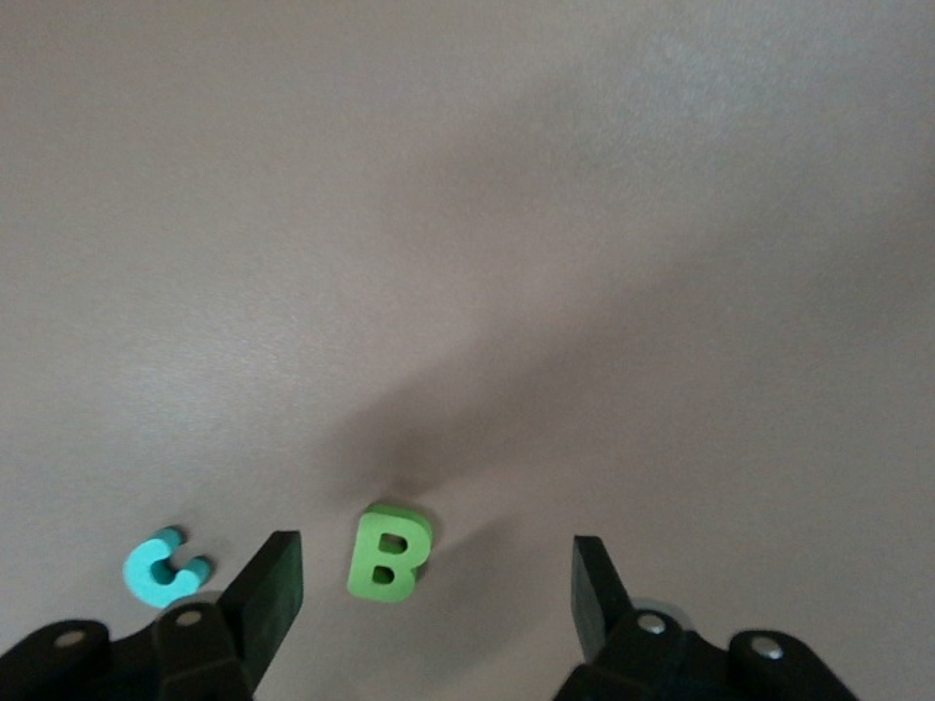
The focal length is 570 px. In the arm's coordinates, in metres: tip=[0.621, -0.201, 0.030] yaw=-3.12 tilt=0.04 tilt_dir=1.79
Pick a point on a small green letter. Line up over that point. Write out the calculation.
Small green letter: pixel (395, 536)
Where the gripper would land: (441, 524)
Offset right in the picture ≈ -0.016 m
Offset up in the picture ≈ -0.004 m
Picture right, in the arm's axes = (cos(yaw), sin(yaw)) = (cos(-3.12), sin(-3.12)) = (-1.000, -0.022)
Picture up, in the arm's axes = (-sin(yaw), cos(yaw)) = (0.022, -1.000)
Move = offset right × picture right + offset up × picture up = -0.016 × (-1.000, -0.022) + (-0.004) × (0.022, -1.000) = (0.016, 0.004) m
Goal = tip + move = (0.621, -0.201) + (0.016, 0.004) = (0.637, -0.197) m
Distance to move = √(0.016² + 0.004²) = 0.016 m
Lined up to begin with (within 0.02 m)? 0.016 < 0.02, so yes
